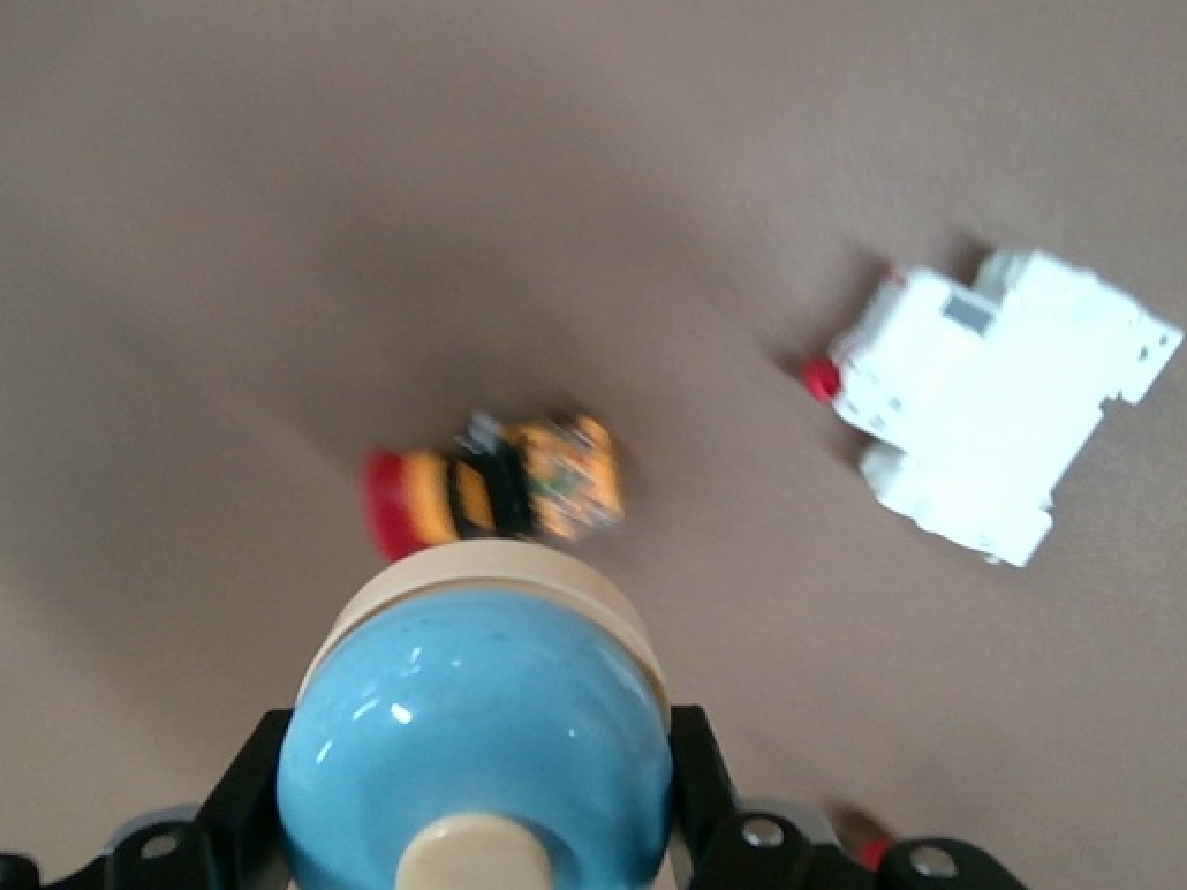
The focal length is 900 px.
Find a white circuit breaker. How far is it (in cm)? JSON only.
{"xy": [980, 386], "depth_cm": 23.4}
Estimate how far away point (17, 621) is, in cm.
35.3
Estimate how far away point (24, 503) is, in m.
0.340
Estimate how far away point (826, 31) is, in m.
0.254
